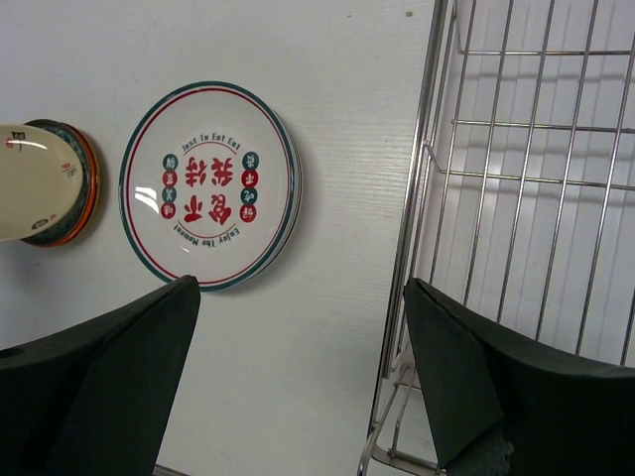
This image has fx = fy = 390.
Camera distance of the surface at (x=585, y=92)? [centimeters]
About 28.9 centimeters.

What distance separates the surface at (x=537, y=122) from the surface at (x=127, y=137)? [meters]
About 0.423 meters.

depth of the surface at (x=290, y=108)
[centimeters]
About 38.0 centimeters.

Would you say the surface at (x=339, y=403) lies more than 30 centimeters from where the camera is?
Yes.

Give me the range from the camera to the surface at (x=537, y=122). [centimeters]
About 30.0 centimeters.

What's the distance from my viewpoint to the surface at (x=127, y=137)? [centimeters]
About 45.1 centimeters.

